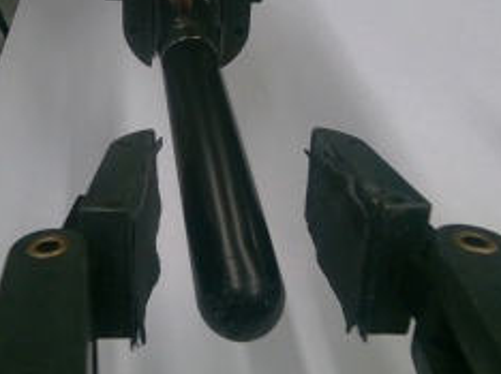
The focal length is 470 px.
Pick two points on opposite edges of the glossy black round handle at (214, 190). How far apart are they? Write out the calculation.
True span ≈ 1.4 cm
Opposite edges: (183, 198), (251, 181)
Span in the image = √((251 - 183)² + (198 - 181)²) = 70 px
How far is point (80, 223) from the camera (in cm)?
7.2
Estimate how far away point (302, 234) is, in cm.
17.9
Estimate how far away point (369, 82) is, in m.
0.253
